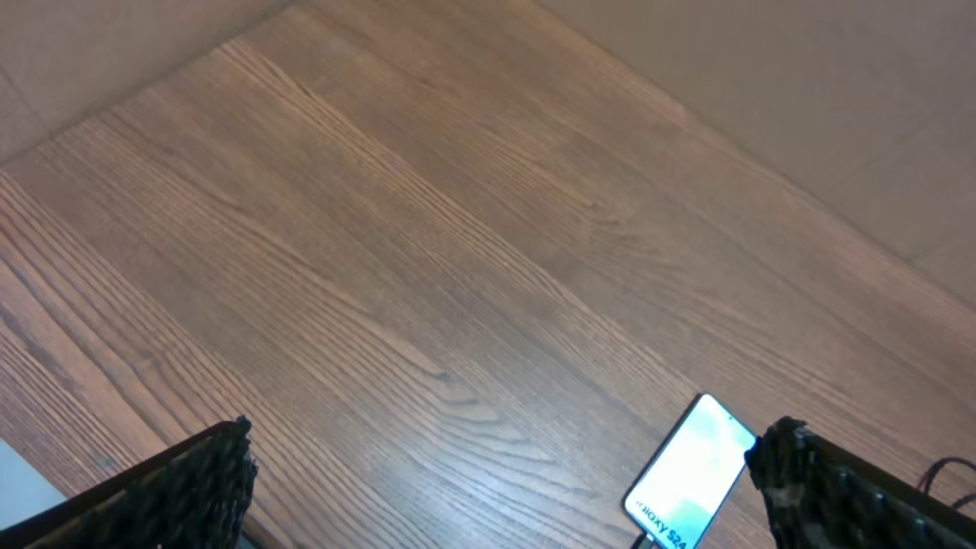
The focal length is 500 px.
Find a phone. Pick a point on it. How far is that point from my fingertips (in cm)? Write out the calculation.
Where the fingertips would meet: at (484, 450), depth ≈ 9.5 cm
Phone: at (682, 487), depth ≈ 48.4 cm
Forward = object depth - fingertip depth = 48.4 - 9.5 = 38.9 cm
Right of the fingertips ≈ 19.1 cm
Down from the fingertips ≈ 17.4 cm
Distance = √(forward² + right² + down²) = √(38.9² + 19.1² + 17.4²) = 46.7 cm
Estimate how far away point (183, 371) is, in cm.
43.5
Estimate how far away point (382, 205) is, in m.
0.546
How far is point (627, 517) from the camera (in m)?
0.464
